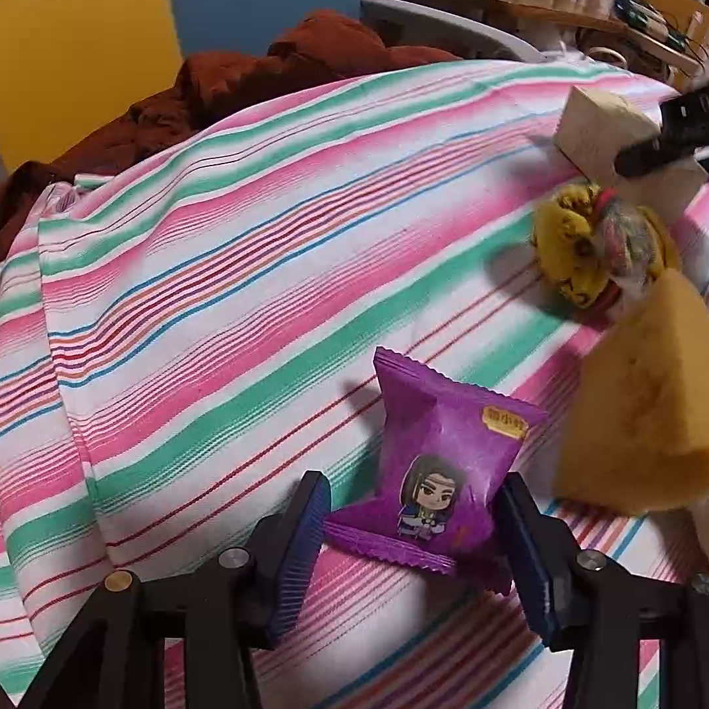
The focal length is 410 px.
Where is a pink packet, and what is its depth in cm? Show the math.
Pixel: (451, 436)
Opposite edges: (414, 566), (468, 384)
Size in the image = √((468 − 414)² + (566 − 384)²) = 190 px
True size ≈ 5.5 cm
Depth = focal length × true size ÷ size in the image = 410 × 5.5 ÷ 190 = 11.9 cm
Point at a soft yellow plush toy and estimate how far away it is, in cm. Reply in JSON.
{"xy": [593, 243], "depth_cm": 13.9}
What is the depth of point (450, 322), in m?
0.161
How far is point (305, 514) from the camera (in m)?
0.096
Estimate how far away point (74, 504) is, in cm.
10.5
